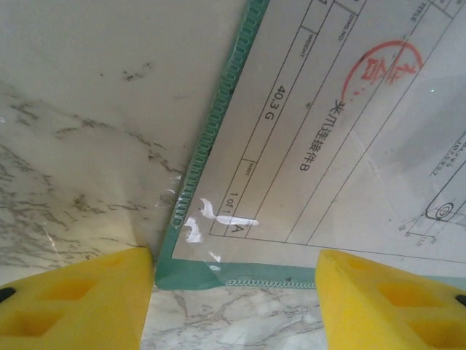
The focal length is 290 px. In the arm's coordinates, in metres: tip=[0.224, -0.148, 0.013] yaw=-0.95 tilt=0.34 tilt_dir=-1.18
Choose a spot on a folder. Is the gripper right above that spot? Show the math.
Folder: pixel (191, 273)
Going straight down, the gripper lands at: (230, 252)
Gap right in the picture: about -0.014 m
Gap up in the picture: about -0.006 m
Picture right, in the arm's axes = (cos(yaw), sin(yaw)) = (cos(-0.95), sin(-0.95)) = (0.582, -0.813)
Picture up, in the arm's axes = (-sin(yaw), cos(yaw)) = (0.813, 0.582)
Move = gap right * picture right + gap up * picture up = -0.014 * (0.582, -0.813) + (-0.006) * (0.813, 0.582) = (-0.013, 0.008) m
Target = tip + move = (0.224, -0.148) + (-0.013, 0.008) = (0.211, -0.140) m
Distance to move = sqrt((-0.013)^2 + 0.008^2) = 0.015 m
Lined up (within 0.02 m)? 0.015 < 0.02, so yes
